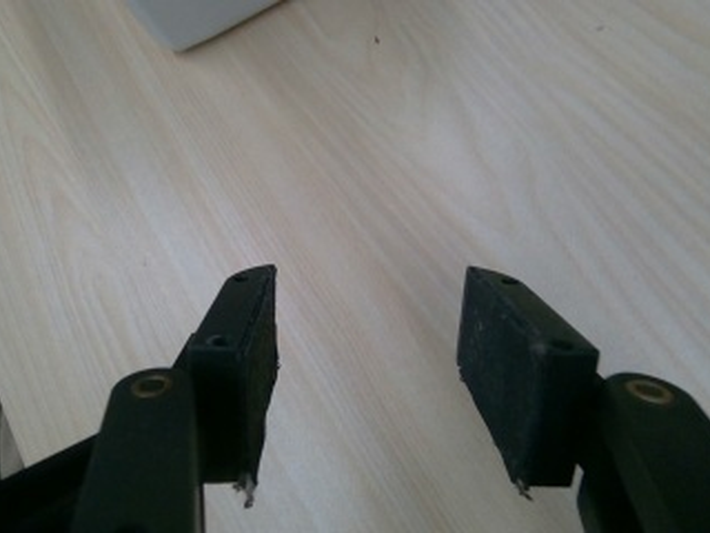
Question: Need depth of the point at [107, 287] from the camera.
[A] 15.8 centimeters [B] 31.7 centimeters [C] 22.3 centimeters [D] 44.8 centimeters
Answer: C

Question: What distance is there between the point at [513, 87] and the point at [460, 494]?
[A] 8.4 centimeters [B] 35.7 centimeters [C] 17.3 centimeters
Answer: C

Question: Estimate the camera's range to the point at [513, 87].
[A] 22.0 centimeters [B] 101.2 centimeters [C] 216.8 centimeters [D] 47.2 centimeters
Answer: A

